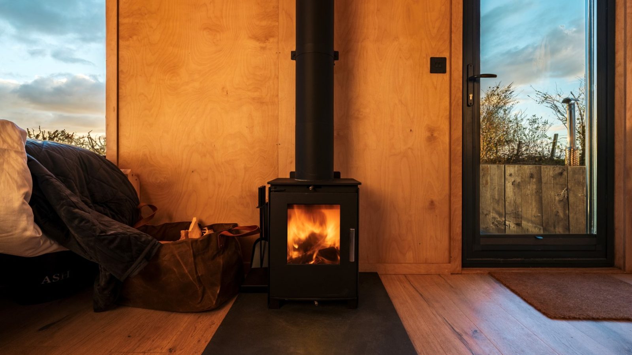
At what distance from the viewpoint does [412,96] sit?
70.6 inches

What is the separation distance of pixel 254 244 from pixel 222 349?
27.6 inches

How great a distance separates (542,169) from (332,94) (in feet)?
5.20

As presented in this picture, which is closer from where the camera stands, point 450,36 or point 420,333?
point 420,333

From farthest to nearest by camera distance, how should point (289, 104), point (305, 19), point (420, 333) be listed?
point (289, 104)
point (305, 19)
point (420, 333)

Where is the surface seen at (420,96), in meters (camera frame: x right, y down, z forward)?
(0.65, -0.50, 1.79)

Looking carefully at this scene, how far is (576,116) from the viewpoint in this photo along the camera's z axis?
1.98 metres

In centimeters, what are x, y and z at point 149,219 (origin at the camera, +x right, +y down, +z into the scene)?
(-94, 24, 163)

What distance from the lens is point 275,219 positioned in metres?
1.31

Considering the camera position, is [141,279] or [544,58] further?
[544,58]

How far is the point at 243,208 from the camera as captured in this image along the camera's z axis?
1.80 meters

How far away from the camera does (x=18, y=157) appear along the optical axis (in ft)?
3.39

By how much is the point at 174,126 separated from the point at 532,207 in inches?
94.9

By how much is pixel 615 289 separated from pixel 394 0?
206 cm

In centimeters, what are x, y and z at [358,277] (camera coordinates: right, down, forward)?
(20, 47, 135)

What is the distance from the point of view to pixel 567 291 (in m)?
1.52

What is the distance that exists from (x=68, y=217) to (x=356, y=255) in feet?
3.87

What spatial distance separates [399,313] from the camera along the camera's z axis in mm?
1296

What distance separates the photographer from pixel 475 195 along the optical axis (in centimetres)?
188

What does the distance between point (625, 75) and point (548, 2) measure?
69 cm

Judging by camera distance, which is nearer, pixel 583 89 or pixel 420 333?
pixel 420 333

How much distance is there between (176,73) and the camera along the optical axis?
179 centimetres

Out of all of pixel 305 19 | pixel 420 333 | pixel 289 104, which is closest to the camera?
pixel 420 333
